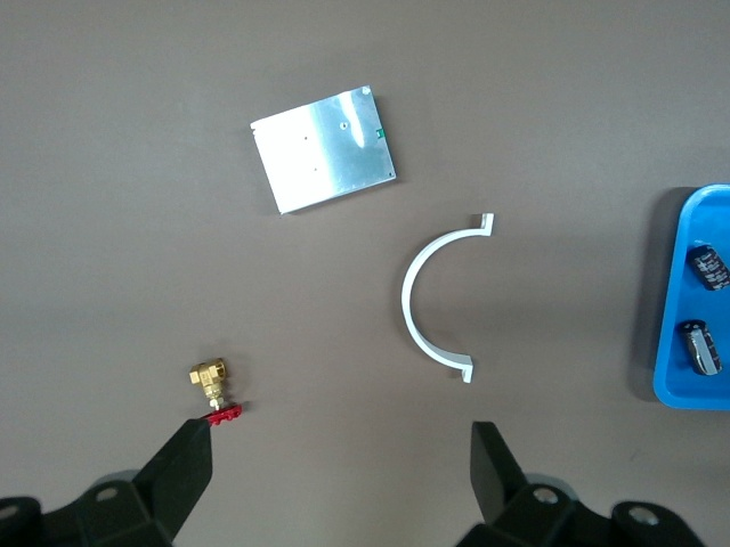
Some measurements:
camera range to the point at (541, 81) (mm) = 487
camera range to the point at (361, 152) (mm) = 463
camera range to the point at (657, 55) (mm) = 482
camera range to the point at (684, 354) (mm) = 539
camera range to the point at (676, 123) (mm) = 495
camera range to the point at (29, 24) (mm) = 473
